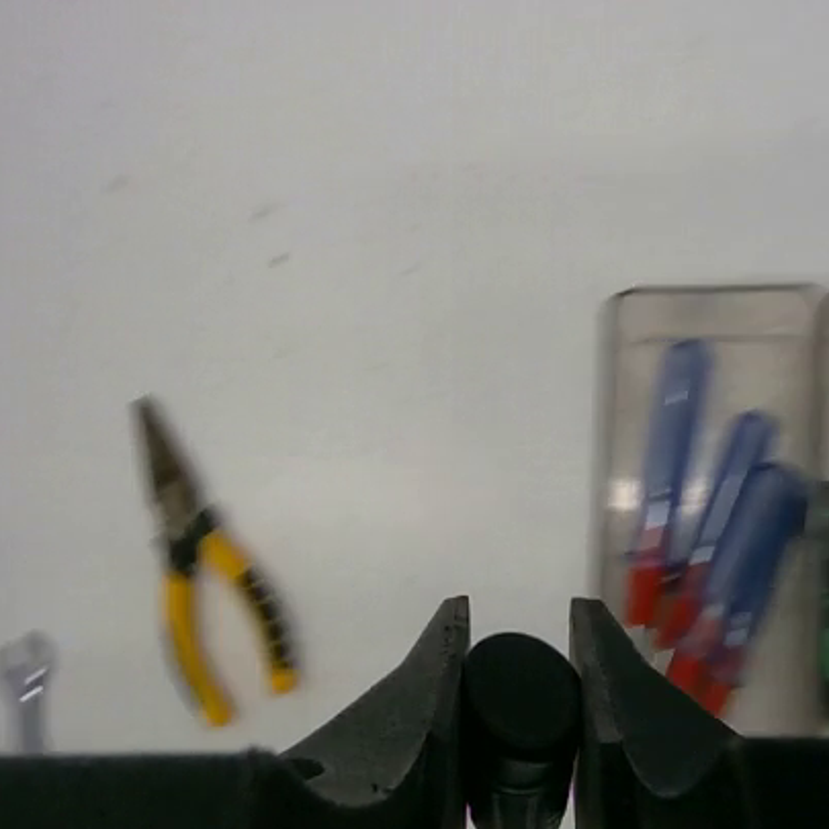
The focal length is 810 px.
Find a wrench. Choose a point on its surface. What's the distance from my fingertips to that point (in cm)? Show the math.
Where the fingertips would meet: at (517, 621), depth ≈ 14.9 cm
Wrench: at (23, 664), depth ≈ 39.7 cm
Forward = object depth - fingertip depth = 39.7 - 14.9 = 24.8 cm
Right of the fingertips ≈ -24.9 cm
Down from the fingertips ≈ 6.1 cm
Total distance = √(forward² + right² + down²) = √(24.8² + (-24.9)² + 6.1²) = 35.7 cm
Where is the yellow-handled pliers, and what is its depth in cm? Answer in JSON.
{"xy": [193, 531], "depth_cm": 38.7}
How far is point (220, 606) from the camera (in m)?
0.382
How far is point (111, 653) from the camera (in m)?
0.389
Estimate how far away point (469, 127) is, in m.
0.380
